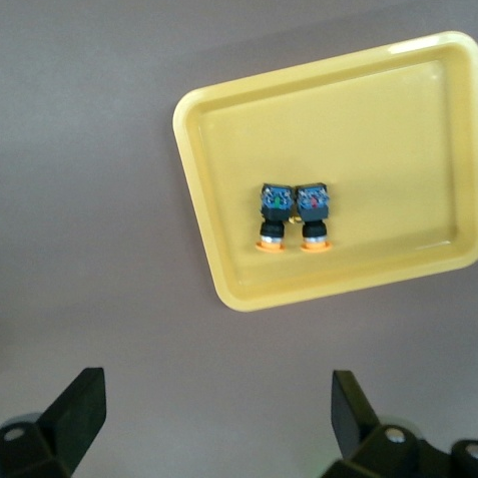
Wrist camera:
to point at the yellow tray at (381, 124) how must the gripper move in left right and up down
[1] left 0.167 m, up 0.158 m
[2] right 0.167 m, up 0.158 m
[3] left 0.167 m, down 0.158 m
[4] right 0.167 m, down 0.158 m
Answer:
2
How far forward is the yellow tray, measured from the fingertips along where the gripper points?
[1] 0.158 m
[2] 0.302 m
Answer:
2
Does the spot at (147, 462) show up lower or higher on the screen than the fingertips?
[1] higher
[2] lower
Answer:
2
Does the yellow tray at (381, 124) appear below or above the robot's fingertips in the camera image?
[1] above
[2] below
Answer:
1
